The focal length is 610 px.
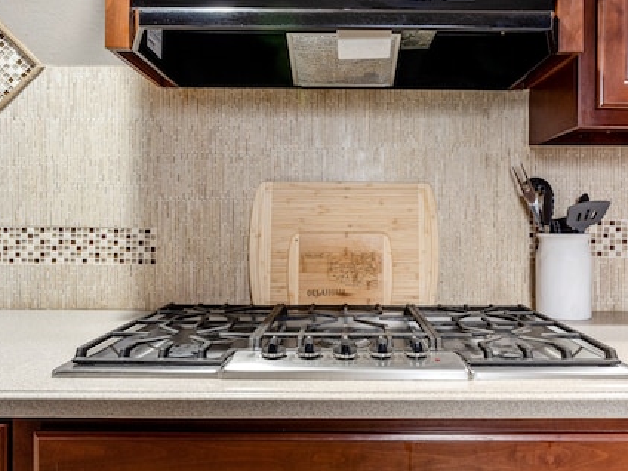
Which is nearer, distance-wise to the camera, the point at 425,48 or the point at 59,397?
the point at 59,397

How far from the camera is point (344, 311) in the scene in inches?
55.7

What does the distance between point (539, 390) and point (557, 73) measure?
0.78 metres

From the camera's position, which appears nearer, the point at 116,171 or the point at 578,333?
the point at 578,333

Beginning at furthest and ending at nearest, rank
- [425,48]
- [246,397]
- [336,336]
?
[425,48], [336,336], [246,397]

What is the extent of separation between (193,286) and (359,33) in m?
0.79

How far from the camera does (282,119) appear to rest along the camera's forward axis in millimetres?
1608

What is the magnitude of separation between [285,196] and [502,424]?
0.83 metres

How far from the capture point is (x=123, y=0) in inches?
47.9

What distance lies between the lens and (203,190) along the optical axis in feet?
5.32

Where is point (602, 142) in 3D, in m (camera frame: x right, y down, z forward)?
(0.74, -0.24, 1.53)

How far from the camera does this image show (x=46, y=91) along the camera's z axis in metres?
1.63

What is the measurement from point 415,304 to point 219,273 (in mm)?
519

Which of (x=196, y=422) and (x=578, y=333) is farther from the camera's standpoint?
(x=578, y=333)

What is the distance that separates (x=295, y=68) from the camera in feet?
4.84

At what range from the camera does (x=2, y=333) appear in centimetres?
135

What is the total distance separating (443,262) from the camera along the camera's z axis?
5.23 ft

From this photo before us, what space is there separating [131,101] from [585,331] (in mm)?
1263

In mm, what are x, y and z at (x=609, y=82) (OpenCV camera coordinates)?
(611, -317, 1223)

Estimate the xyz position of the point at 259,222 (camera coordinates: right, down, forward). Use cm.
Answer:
(-14, -3, 157)

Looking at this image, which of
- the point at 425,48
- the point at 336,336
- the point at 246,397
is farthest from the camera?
the point at 425,48

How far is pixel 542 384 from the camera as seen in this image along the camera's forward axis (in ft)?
3.06

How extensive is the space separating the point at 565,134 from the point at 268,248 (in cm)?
76
